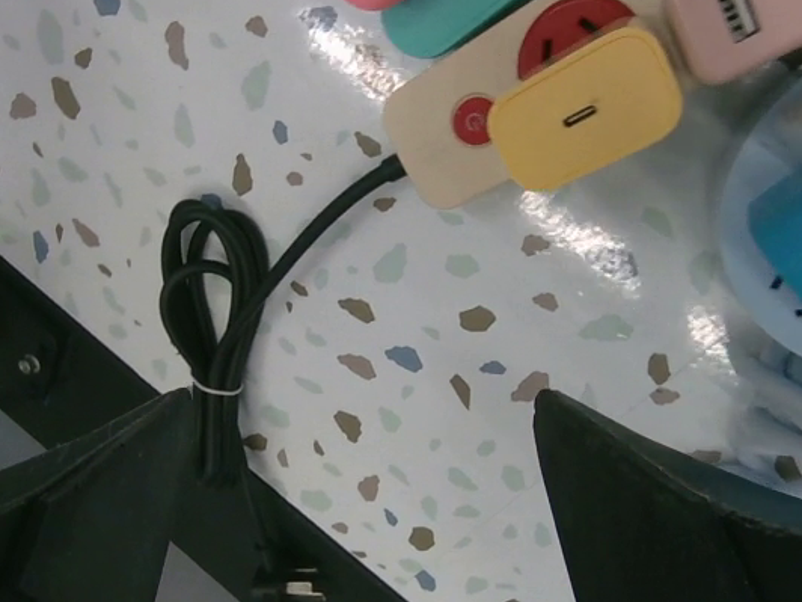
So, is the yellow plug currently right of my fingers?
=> yes
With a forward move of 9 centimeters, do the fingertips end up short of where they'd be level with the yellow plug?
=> no
